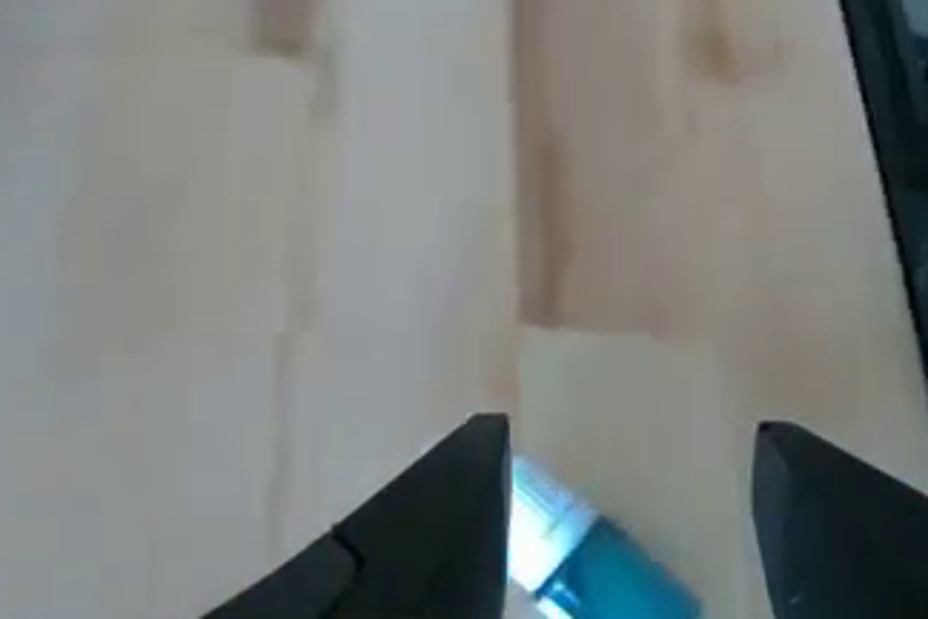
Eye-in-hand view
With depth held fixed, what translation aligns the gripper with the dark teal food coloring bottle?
Move the gripper 0.1 inches to the left and 1.5 inches down.

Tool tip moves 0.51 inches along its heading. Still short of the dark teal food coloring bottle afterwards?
Yep.

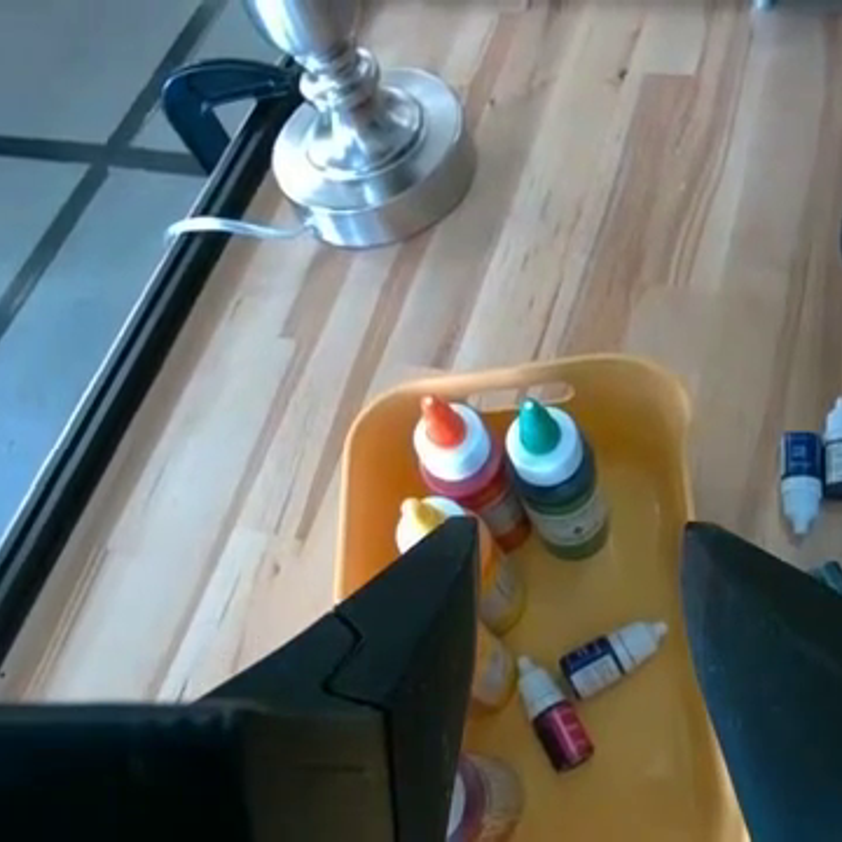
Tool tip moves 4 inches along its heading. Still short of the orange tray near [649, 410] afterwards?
Yep.

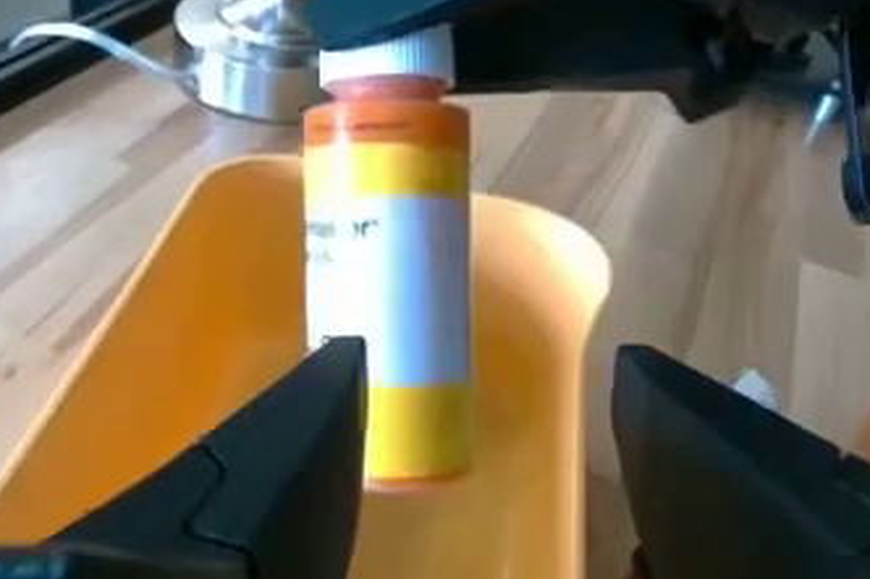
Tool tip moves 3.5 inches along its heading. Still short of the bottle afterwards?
Nope.

